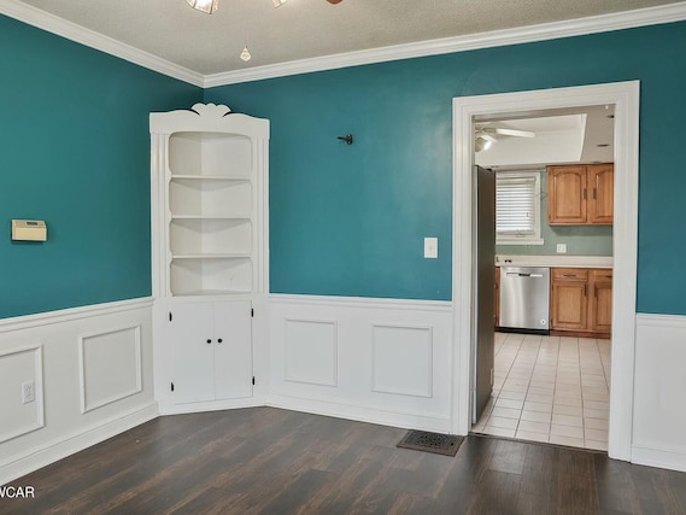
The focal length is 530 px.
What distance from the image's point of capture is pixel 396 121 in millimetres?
3557

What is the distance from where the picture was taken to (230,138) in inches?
159

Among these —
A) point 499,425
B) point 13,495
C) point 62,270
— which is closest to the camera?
point 13,495

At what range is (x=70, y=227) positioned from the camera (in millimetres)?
3113

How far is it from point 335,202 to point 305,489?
6.28 ft

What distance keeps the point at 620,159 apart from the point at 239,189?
258cm

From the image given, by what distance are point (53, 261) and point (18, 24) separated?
4.26 feet

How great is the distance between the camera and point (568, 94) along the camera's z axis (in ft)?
10.3

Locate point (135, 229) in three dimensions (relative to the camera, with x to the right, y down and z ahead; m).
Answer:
(-1.43, -0.19, 3.58)

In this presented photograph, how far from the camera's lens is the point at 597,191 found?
269 inches

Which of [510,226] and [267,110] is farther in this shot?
[510,226]

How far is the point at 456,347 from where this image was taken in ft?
11.3

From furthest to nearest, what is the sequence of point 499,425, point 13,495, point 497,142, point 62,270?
point 497,142
point 499,425
point 62,270
point 13,495

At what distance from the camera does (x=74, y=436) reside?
10.2ft

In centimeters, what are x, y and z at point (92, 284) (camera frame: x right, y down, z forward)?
(-158, 17, 327)

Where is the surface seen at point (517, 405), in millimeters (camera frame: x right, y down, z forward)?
(1341, 1139, 4069)

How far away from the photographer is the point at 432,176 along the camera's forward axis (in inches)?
136

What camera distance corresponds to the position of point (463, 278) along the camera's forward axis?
3.41 metres

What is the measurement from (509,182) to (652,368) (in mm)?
4840

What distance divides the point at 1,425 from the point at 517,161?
6.33 m

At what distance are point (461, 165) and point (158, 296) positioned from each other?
2.27 metres
